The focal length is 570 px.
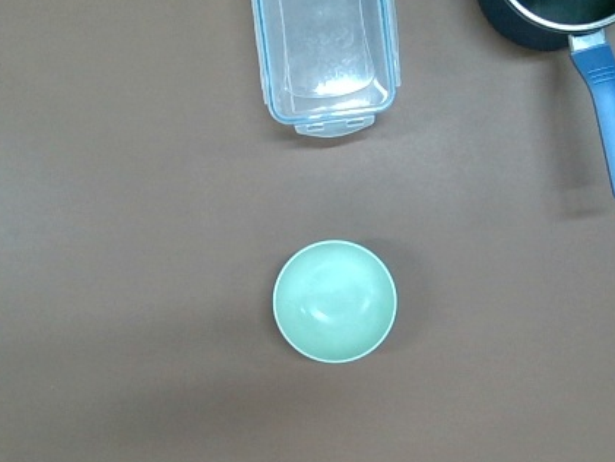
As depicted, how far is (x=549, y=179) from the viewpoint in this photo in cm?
62.9

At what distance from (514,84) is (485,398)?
0.36 metres

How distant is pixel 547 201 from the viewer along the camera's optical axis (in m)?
0.63

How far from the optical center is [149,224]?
66.8cm

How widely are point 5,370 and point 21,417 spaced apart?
60 mm

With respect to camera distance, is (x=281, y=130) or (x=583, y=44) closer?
(x=583, y=44)

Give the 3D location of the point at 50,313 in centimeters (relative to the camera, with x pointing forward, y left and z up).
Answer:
(68.0, 30.6, -9.9)

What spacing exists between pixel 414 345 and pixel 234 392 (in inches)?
8.62

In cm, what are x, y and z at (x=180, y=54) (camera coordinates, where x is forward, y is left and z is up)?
(65.8, 14.2, 19.7)

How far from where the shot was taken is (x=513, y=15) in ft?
1.86

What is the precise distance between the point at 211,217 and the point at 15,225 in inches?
9.20

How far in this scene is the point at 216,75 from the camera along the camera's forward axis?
0.66m

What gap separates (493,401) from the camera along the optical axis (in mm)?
636

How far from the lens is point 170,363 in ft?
2.19

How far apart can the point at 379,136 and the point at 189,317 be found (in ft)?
1.00

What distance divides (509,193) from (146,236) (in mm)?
419

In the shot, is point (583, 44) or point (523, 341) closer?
point (583, 44)

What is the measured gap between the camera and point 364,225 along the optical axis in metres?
0.65

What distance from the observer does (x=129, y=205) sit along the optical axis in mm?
669

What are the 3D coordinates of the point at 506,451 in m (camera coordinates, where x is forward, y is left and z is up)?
(0.633, -0.233, -0.258)
